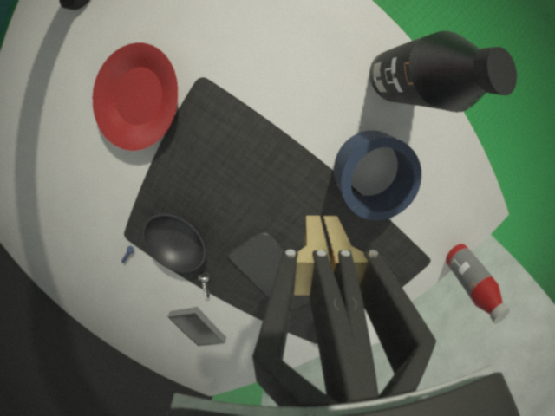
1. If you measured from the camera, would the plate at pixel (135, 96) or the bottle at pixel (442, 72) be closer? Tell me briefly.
the bottle
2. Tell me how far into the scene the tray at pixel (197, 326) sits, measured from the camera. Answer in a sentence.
I'd estimate 452 millimeters.
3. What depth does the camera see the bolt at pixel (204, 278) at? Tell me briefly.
Approximately 361 millimeters.
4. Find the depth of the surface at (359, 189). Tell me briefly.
Depth: 301 millimeters.
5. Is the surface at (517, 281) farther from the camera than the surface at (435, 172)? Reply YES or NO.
YES.
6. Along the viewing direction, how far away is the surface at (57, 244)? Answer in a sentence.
The depth is 391 millimeters.
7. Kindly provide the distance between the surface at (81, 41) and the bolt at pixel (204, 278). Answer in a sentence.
The distance is about 431 millimeters.
